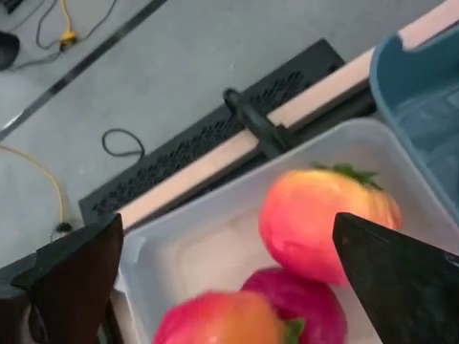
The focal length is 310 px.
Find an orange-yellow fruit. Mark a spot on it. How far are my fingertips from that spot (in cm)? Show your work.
Where the fingertips would meet: at (229, 229), depth ≈ 11.0 cm
Orange-yellow fruit: at (310, 194), depth ≈ 16.0 cm
Forward = object depth - fingertip depth = 16.0 - 11.0 = 5.0 cm
Right of the fingertips ≈ 4.7 cm
Down from the fingertips ≈ -0.9 cm
Total distance = sqrt(forward^2 + right^2 + down^2) = sqrt(5.0^2 + 4.7^2 + (-0.9)^2) = 6.9 cm
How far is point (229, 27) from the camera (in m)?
1.274
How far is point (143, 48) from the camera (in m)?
1.422
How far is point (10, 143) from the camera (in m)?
1.610
